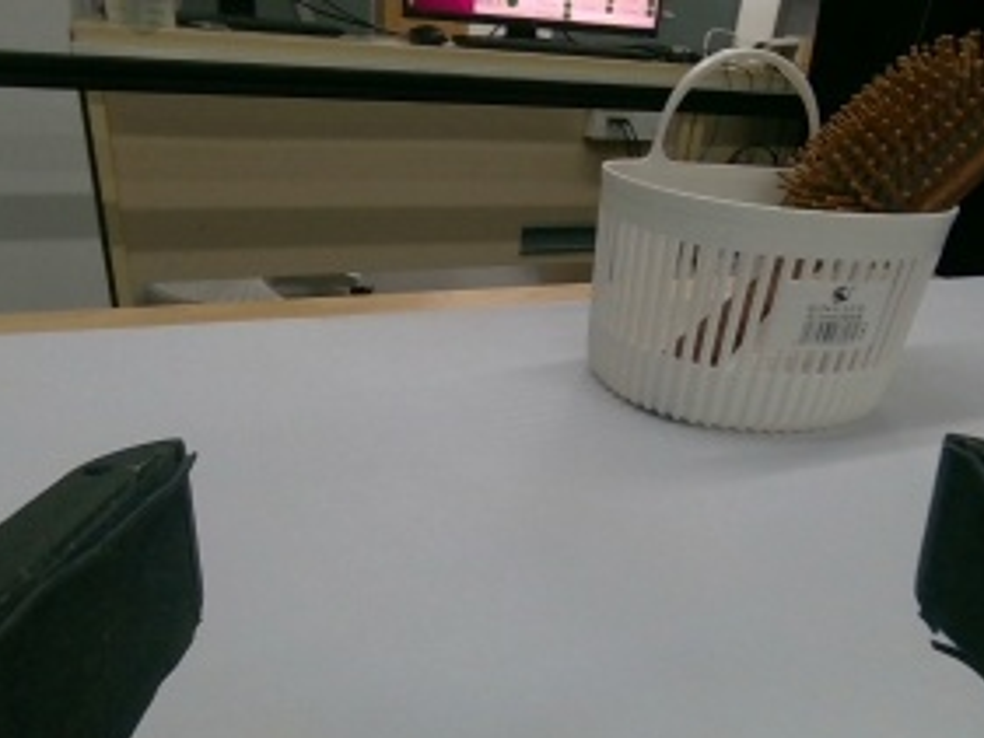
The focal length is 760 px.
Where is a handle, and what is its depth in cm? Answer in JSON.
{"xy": [719, 57], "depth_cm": 37.1}
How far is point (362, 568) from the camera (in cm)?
24.2
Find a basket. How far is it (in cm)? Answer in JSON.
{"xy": [758, 292], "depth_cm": 30.6}
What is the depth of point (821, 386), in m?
0.327
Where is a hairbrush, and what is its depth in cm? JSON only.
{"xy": [936, 120], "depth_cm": 34.2}
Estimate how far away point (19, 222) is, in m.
1.230
